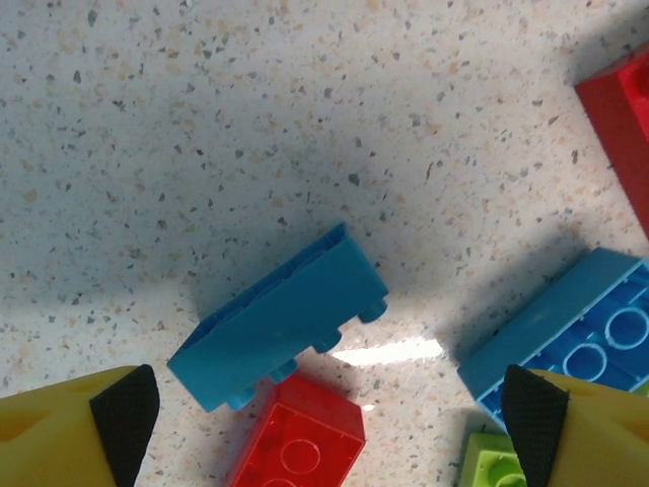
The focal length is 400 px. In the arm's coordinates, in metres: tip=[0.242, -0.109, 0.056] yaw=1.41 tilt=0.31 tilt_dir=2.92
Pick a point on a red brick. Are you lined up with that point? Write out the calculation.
Red brick: pixel (303, 446)
Spot straight below the gripper: (328, 349)
Gap right in the image ≈ -0.007 m
Gap up in the image ≈ -0.036 m
Image right, in the arm's axes = (cos(yaw), sin(yaw)) = (cos(1.41), sin(1.41)) = (0.160, 0.987)
Image up, in the arm's axes = (-sin(yaw), cos(yaw)) = (-0.987, 0.160)
Move = gap right * image right + gap up * image up = -0.007 * (0.160, 0.987) + (-0.036) * (-0.987, 0.160) = (0.034, -0.013) m
New position = tip + move = (0.242, -0.109) + (0.034, -0.013) = (0.276, -0.122) m
Distance to move = sqrt(0.034^2 + (-0.013)^2) = 0.036 m
Lined up (within 0.02 m)? 0.036 >= 0.02, so no
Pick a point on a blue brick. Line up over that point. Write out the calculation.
Blue brick: pixel (278, 320)
Spot straight below the gripper: (328, 349)
Gap right in the image ≈ -0.014 m
Gap up in the image ≈ 0.010 m
Image right, in the arm's axes = (cos(yaw), sin(yaw)) = (cos(1.41), sin(1.41)) = (0.160, 0.987)
Image up, in the arm's axes = (-sin(yaw), cos(yaw)) = (-0.987, 0.160)
Move = gap right * image right + gap up * image up = -0.014 * (0.160, 0.987) + 0.010 * (-0.987, 0.160) = (-0.012, -0.012) m
New position = tip + move = (0.242, -0.109) + (-0.012, -0.012) = (0.230, -0.121) m
Distance to move = sqrt((-0.012)^2 + (-0.012)^2) = 0.017 m
Lined up before moving (within 0.02 m)? 0.017 < 0.02, so yes
